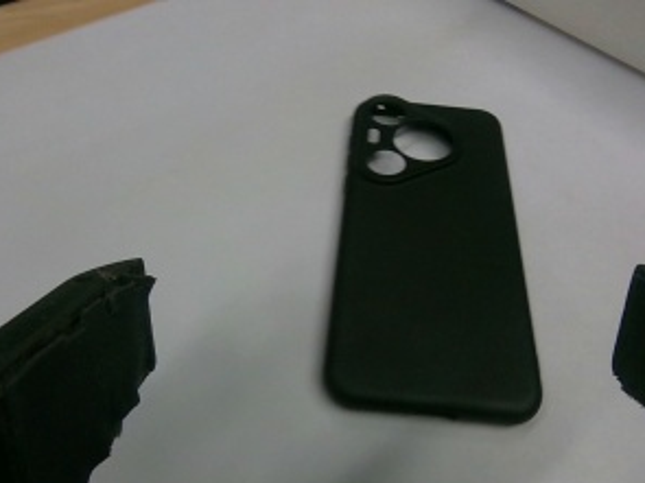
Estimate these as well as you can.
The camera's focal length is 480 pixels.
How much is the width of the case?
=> 0.075 m
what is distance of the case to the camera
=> 0.194 m
